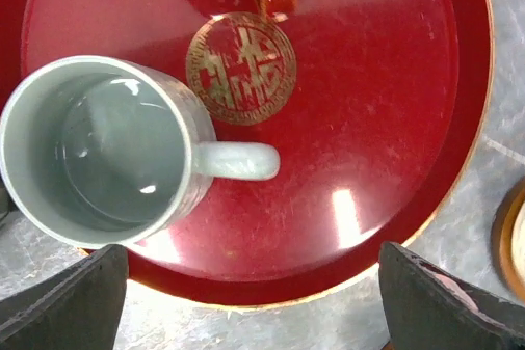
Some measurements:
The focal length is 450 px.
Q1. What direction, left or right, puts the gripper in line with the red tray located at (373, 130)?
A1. Easy: right.

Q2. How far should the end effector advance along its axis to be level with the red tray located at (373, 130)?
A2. The red tray located at (373, 130) is 0.140 m ahead.

